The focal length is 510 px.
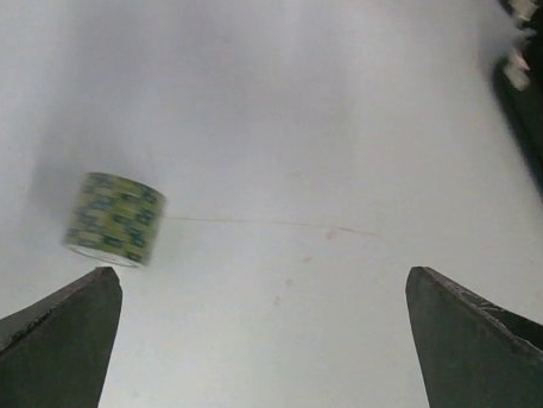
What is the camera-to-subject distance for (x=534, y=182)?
0.306 meters

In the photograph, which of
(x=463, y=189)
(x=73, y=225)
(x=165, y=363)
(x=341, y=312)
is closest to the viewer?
(x=73, y=225)

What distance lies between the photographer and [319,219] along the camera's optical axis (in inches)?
10.78

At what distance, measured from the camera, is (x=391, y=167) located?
0.292 metres

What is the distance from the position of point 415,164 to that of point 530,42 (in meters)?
0.094

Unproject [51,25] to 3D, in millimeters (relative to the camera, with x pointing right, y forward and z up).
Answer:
(-119, 278, 97)

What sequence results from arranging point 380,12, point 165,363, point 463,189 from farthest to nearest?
point 380,12, point 463,189, point 165,363

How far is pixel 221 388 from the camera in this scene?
9.41 inches

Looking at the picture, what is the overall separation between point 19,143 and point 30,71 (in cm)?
4.1

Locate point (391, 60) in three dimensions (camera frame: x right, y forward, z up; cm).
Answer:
(7.3, 31.4, 8.7)

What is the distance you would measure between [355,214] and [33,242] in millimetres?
164

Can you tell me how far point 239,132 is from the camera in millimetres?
280

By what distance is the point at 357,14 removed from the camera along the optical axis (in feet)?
1.046

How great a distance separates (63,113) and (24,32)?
0.171 ft

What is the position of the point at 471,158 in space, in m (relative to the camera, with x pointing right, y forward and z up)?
(0.118, 0.303, 0.027)

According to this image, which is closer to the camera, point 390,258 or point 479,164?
point 390,258

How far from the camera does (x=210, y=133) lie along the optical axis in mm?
276

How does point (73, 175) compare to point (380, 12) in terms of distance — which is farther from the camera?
point (380, 12)

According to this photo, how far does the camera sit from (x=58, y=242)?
0.803 feet

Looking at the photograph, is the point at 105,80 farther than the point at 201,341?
Yes

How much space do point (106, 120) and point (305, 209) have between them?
0.377ft

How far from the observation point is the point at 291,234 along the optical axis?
0.269m

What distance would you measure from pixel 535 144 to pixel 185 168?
198mm
